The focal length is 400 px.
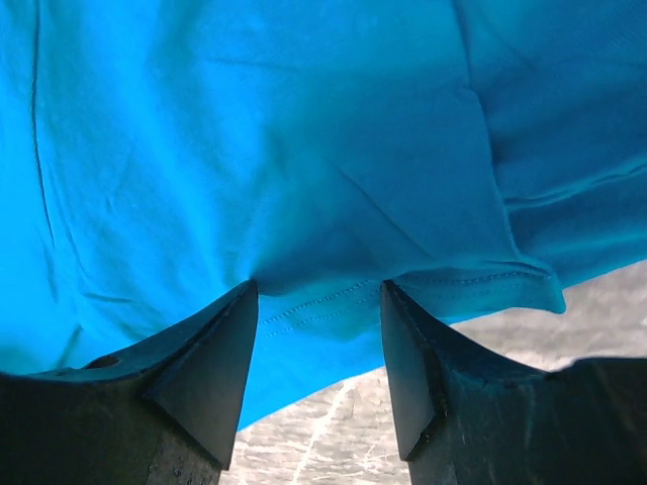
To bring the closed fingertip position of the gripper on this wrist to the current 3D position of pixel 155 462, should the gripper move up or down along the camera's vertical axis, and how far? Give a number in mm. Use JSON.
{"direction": "down", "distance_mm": 20}

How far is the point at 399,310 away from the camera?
11.1 cm

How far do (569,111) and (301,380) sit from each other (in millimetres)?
154

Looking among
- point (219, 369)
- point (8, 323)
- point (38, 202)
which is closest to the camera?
point (219, 369)

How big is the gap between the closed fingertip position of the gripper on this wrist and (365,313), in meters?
0.022

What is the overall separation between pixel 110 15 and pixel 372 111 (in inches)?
2.92

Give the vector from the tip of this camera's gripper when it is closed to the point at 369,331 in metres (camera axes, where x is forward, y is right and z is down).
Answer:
(0.012, 0.021, 0.019)

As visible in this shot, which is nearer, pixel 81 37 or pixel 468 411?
pixel 468 411

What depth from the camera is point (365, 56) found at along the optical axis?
102mm

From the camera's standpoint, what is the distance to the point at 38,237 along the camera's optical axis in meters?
0.157

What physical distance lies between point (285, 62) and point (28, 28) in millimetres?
73

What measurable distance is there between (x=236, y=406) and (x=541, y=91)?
0.122 metres

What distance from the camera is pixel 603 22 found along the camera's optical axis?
9.0 cm

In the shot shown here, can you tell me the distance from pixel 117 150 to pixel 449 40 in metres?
0.107

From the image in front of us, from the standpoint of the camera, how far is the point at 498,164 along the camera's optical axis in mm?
113

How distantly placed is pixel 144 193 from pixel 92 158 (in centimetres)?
2.0

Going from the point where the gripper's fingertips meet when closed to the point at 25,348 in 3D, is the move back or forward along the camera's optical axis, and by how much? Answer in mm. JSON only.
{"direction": "forward", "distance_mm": 48}

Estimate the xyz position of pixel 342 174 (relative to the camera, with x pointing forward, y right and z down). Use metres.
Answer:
(0.123, 0.003, -0.021)

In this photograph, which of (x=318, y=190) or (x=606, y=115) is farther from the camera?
(x=318, y=190)

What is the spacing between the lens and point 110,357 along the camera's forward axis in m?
0.080

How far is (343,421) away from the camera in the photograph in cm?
22.3

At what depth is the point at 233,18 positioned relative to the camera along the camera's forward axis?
0.101 meters

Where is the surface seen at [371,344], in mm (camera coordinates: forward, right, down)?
(166, 17, 43)

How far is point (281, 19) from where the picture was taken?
9.9 cm

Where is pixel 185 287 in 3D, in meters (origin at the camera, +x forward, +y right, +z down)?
(0.163, -0.060, 0.019)

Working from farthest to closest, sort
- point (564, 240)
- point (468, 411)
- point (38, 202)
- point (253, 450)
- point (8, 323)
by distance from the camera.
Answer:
point (253, 450) > point (8, 323) > point (38, 202) > point (564, 240) > point (468, 411)

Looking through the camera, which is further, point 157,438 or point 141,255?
point 141,255
